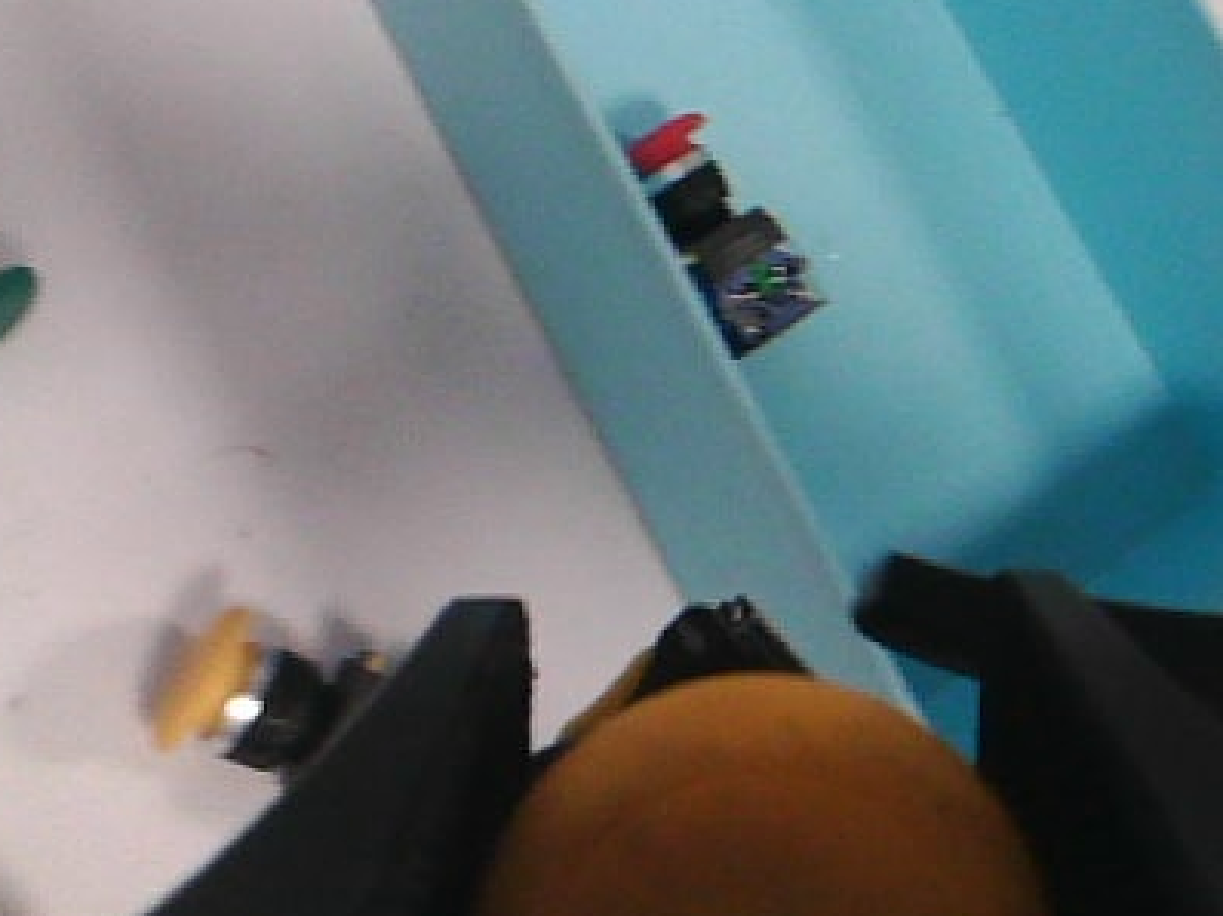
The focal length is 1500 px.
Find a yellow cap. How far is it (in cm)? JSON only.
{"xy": [757, 877], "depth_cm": 8.5}
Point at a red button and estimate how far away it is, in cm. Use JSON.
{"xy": [711, 222], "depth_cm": 50.4}
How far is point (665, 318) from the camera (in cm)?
40.9
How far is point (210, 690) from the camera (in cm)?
37.7
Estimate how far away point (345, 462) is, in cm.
44.2
